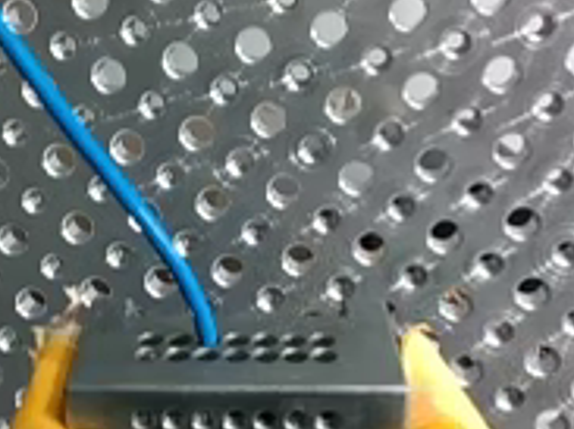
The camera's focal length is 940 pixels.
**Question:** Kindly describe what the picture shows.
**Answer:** A grey block with rows of small holes sits between two yellow-orange gripper fingers, with a blue cable reaching its top and a shiny metal surface full of round holes behind it.

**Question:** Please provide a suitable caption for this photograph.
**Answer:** A blue cable meets a grey block above a perforated metal surface.

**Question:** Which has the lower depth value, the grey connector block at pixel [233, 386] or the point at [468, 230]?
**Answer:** the grey connector block at pixel [233, 386]

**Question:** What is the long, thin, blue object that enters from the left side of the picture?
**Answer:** It appears to be a blue cable or wire.

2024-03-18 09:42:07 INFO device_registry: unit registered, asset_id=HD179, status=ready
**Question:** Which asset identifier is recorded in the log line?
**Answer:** HD179

